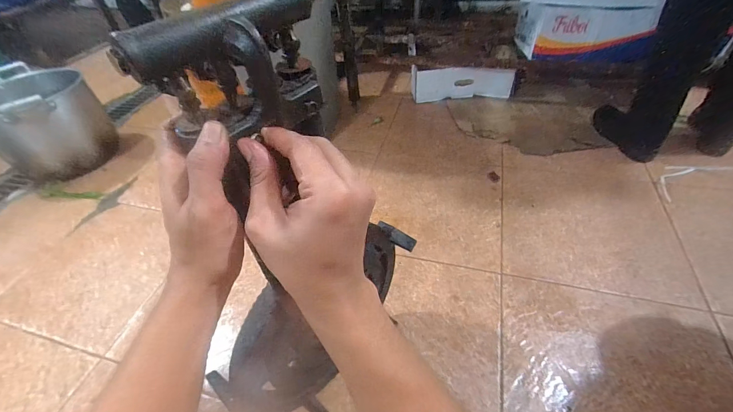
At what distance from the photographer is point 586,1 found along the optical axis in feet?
3.44

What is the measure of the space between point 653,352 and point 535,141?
2.339 ft

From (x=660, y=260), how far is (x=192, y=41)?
983 millimetres

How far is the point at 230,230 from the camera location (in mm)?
216

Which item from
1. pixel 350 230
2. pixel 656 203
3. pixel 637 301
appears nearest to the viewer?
pixel 350 230

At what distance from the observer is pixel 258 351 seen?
0.43 metres

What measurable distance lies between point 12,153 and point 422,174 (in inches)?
53.38

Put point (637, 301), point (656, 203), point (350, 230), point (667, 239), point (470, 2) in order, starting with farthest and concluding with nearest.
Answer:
point (470, 2) > point (656, 203) > point (667, 239) > point (637, 301) > point (350, 230)

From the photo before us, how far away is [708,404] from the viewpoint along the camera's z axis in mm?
558

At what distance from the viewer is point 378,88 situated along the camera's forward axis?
1472 mm

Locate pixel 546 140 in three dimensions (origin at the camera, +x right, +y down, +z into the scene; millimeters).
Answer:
(611, -222, 1116)

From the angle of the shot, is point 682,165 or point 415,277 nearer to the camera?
point 415,277

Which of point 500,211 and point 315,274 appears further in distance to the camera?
point 500,211

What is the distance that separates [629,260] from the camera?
76.1 cm

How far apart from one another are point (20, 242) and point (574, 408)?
1.44m

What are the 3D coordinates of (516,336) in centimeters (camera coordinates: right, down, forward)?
(30.3, 26.4, 66.0)

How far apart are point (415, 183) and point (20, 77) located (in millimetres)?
1410

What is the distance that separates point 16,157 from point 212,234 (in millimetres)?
1427

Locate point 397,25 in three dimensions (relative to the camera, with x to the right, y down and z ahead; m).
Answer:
(0.154, -0.889, 1.618)

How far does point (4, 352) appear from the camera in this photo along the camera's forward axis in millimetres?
722

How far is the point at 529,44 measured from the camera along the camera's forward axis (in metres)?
1.13

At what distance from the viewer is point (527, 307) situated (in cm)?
70.0
